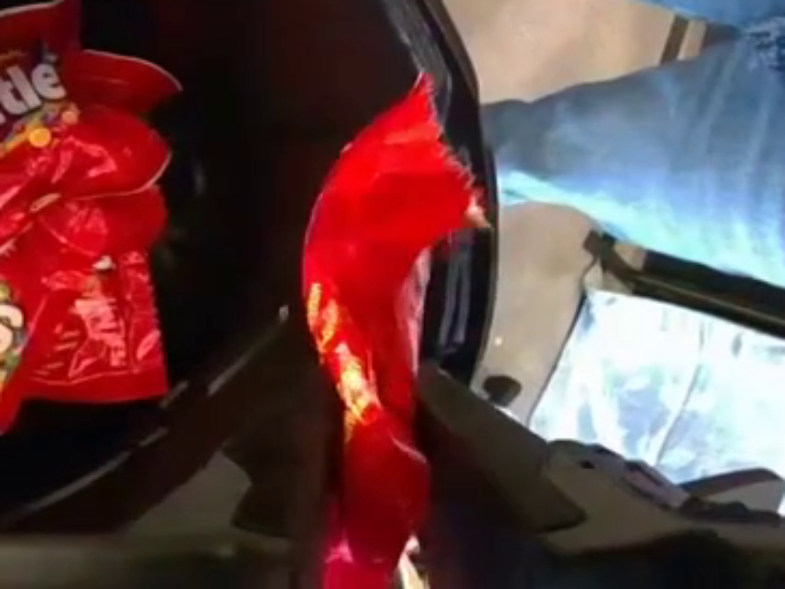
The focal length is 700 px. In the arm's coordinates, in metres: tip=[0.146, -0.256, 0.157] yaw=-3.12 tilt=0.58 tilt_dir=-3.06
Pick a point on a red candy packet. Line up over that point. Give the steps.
Red candy packet: at (368, 314)
Going straight down, the gripper lands at: (124, 239)
Offset right in the image ≈ -0.010 m (measured in the arm's xy plane; from this camera angle, the point appears right of the landing spot)
Offset up in the image ≈ 0.019 m (measured in the arm's xy plane; from this camera angle, the point appears below the landing spot)
Image right, in the arm's axes = (cos(yaw), sin(yaw)) = (cos(-3.12), sin(-3.12)) = (-1.000, -0.022)
Image up, in the arm's axes = (-sin(yaw), cos(yaw)) = (0.022, -1.000)
Move = offset right * image right + offset up * image up = -0.010 * (-1.000, -0.022) + 0.019 * (0.022, -1.000) = (0.010, -0.019) m
New position = tip + move = (0.146, -0.256) + (0.010, -0.019) = (0.156, -0.275) m
Distance to move = sqrt(0.010^2 + (-0.019)^2) = 0.021 m
Lined up already (within 0.02 m)? 0.021 >= 0.02, so no
